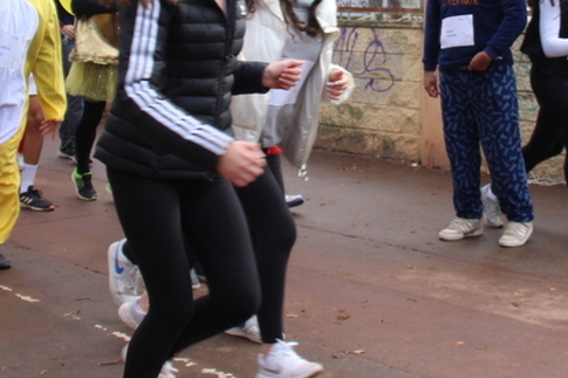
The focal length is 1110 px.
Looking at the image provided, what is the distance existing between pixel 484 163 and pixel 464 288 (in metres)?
3.35

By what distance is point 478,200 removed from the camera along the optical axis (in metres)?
6.62

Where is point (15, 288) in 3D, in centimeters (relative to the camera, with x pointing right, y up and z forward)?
(-133, -49, 552)

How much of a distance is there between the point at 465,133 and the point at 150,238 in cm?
362

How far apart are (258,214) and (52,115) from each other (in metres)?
2.54

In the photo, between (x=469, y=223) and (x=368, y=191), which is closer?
(x=469, y=223)

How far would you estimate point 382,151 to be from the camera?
954cm

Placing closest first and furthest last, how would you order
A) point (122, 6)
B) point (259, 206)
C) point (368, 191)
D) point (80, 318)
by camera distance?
point (122, 6) → point (259, 206) → point (80, 318) → point (368, 191)

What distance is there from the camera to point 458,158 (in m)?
6.53

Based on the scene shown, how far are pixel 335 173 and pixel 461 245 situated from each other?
2.58m

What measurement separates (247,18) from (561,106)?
244 centimetres

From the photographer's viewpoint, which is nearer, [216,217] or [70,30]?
[216,217]

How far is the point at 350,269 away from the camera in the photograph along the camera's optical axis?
5959mm

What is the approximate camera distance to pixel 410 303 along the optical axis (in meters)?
5.30

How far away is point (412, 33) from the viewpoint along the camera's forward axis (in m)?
9.11

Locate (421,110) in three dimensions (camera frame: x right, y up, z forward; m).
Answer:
(1.14, 0.66, 9.13)

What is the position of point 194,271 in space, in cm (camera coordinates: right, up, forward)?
(-43, -39, 532)

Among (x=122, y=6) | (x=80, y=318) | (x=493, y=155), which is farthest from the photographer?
(x=493, y=155)

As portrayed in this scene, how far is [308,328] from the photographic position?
4.91m

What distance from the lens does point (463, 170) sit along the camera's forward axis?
21.4 ft

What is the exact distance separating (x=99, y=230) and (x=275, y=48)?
8.01 feet

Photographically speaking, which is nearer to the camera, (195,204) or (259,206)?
(195,204)

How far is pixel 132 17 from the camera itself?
3141mm
